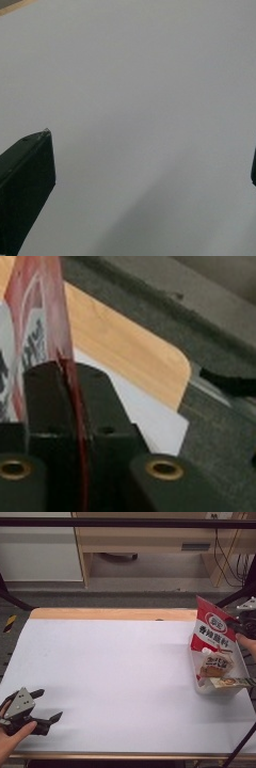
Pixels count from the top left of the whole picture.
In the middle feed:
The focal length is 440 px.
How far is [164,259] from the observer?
5.196ft

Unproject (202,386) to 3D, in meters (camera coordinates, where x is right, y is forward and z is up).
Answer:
(0.205, 1.359, -0.005)

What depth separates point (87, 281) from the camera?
1.375 metres

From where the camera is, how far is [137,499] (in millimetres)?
69

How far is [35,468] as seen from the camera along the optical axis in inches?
2.77

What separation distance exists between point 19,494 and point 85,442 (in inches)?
0.73

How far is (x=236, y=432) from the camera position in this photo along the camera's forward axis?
132.9 centimetres

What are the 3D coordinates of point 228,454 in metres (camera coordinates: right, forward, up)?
(0.258, 1.277, -0.189)

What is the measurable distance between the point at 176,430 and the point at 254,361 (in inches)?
46.04

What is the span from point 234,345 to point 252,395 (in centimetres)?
23.4

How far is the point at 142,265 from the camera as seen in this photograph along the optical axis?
4.979ft

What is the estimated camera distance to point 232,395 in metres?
1.348

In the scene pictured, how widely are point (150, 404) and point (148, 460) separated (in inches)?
12.03

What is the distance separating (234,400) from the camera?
4.449 ft

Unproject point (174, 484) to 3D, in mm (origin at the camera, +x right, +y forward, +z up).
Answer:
(6, 70, -15)

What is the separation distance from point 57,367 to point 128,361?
0.319 meters

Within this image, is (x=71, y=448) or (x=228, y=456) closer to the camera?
(x=71, y=448)

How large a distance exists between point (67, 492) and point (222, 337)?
1.449 metres

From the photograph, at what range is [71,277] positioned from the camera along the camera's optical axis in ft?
4.445
